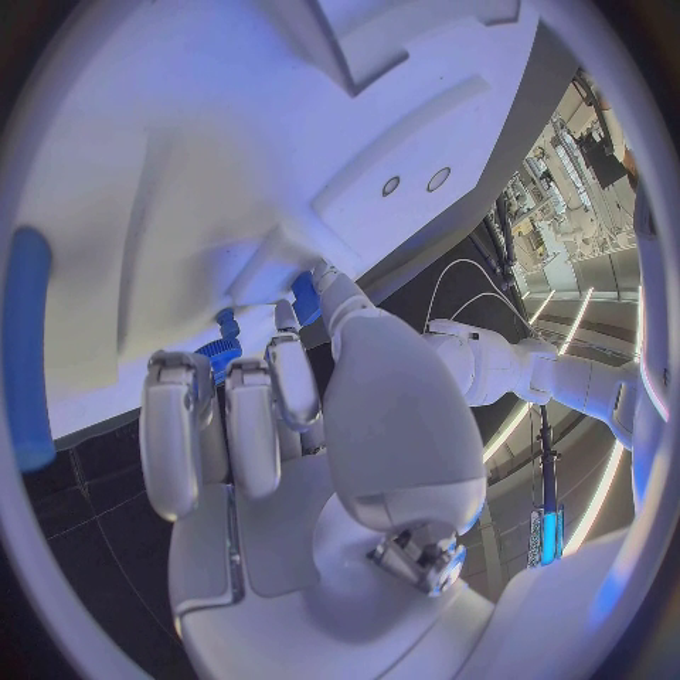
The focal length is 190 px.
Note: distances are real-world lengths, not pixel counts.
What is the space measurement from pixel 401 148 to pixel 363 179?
2.3 centimetres

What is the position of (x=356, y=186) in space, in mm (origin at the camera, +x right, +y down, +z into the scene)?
(11, -61, 83)

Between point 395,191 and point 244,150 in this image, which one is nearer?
point 244,150

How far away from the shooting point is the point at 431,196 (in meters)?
0.135

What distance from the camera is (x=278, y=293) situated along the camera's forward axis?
0.138 m

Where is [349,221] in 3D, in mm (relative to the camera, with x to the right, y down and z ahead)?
(10, -58, 108)

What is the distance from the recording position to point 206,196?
0.168 feet

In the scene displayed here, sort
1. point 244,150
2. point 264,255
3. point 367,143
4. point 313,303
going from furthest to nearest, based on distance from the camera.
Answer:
point 313,303 > point 264,255 > point 367,143 > point 244,150

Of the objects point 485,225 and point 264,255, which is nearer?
point 264,255

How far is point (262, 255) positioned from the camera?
0.315ft

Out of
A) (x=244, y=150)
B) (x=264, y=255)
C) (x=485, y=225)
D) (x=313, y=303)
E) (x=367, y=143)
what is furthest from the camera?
(x=485, y=225)

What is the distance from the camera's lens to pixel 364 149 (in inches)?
2.86

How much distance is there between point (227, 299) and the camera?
11.5cm

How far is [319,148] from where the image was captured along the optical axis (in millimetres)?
62

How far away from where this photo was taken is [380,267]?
0.266 meters

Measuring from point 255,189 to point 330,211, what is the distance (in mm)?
41

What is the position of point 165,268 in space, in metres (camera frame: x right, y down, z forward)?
(-0.072, -0.024, 0.061)

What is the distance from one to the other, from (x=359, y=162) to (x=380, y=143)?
1.3 centimetres

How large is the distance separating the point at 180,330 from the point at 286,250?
3.32 inches

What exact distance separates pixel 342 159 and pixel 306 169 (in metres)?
0.018

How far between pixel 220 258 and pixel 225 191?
0.108ft

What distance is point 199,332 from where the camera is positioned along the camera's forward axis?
0.400 feet
